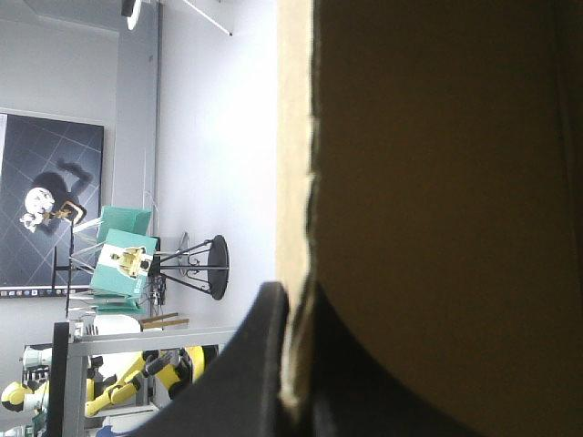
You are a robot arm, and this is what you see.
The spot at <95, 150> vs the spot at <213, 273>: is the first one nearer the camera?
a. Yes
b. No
b. No
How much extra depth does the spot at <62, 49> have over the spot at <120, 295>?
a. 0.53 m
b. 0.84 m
b. 0.84 m
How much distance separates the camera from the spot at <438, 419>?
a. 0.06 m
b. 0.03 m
a. 0.06 m
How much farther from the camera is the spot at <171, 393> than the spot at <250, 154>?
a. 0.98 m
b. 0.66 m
b. 0.66 m
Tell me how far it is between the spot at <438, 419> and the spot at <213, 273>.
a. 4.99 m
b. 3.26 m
b. 3.26 m
